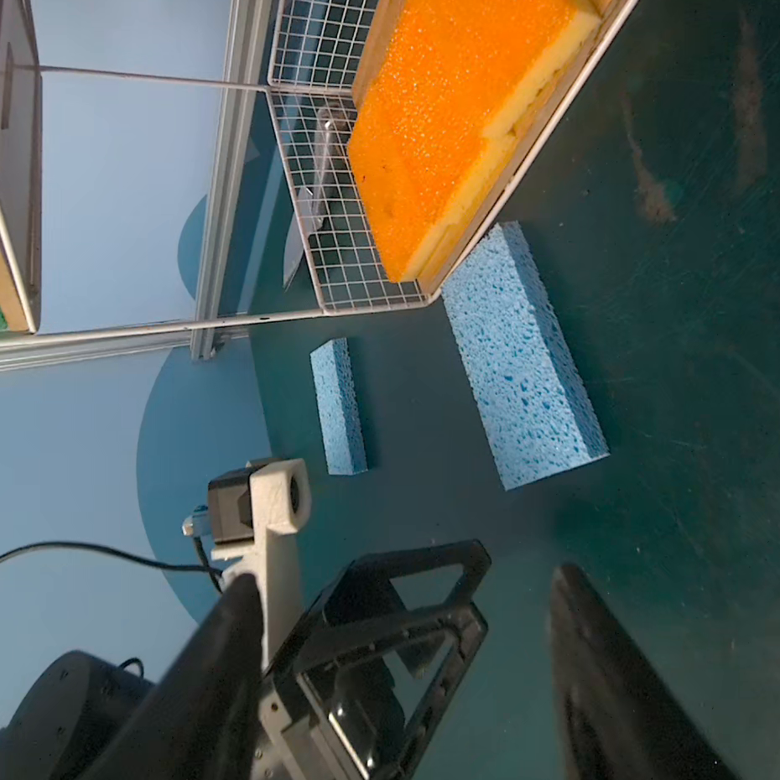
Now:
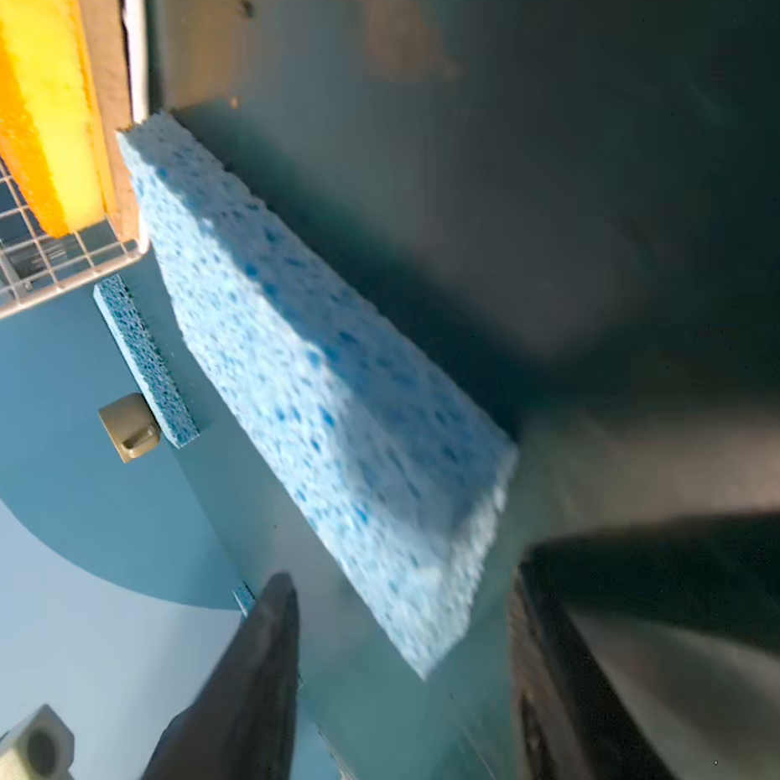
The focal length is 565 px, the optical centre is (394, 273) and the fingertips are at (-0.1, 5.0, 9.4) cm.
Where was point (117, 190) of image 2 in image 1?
[441, 263]
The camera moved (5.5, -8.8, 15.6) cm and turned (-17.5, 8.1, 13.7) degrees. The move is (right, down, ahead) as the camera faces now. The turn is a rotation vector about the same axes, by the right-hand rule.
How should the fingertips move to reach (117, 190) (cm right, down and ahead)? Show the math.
Match in image 1: (441, 263)
Lens distortion: small
Without the rotation = (441, 263) rotated by (17.5, -8.1, -13.7) degrees = (336, 83)
Shift in x = 336 - 117 = 219 px
Pixels from centre = 336 - 394 = -58 px
Depth = (focal length * move right - pixels from centre * move ahead) / shift = (565 * 5.5 - (-58) * 15.6) / 219 = (3107.5 - (-904.8)) / 219 = 4012.3 / 219 = 18.3 cm
Right of the camera ~ -9.0 cm
Down from the camera ~ -2.5 cm
Offset = (right, down, depth) - fingertips = (-9.0, -2.5, 18.3) - (-0.1, 5.0, 9.4) = (-8.9, -7.5, 8.9) cm
Would closing now pinch that exact spot? no
